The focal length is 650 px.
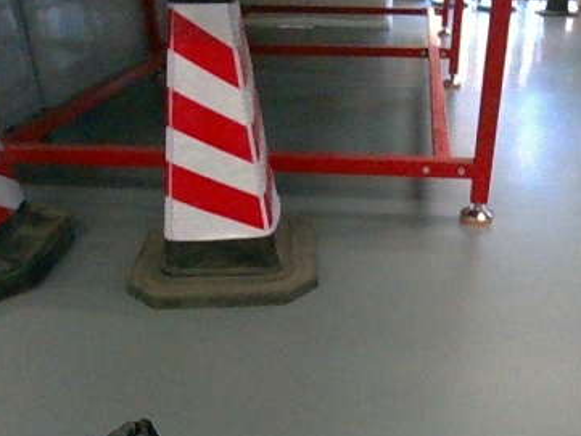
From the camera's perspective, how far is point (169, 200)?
1.24 metres

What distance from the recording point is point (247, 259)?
1.27 m

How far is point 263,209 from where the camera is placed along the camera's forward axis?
1.24 m

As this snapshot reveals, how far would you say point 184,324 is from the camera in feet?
3.84

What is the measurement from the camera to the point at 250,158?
1213 mm

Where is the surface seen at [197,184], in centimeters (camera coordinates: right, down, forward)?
(-17.0, -5.9, 122.4)

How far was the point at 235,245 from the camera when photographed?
125.8 cm

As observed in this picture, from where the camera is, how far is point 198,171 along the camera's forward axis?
3.996ft

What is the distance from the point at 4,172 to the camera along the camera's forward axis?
1382mm

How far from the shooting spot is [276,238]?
1384 millimetres

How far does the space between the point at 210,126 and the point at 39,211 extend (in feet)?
1.75

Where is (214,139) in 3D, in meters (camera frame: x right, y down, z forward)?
(-0.134, -0.139, 1.202)

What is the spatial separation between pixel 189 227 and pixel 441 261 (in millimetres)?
526

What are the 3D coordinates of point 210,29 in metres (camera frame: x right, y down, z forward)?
(-0.133, -0.315, 1.151)

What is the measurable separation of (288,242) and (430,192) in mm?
514
